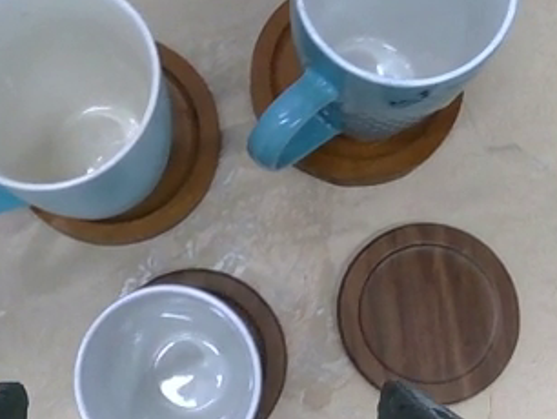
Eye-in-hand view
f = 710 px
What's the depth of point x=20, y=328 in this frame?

Looks like 34.6 cm.

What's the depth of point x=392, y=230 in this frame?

Looks like 35.9 cm.

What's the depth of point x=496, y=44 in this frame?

Looks like 26.5 cm.

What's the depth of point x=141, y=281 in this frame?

Looks like 35.4 cm.

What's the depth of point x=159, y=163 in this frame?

Looks like 31.4 cm.

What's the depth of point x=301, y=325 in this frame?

Looks like 35.2 cm.

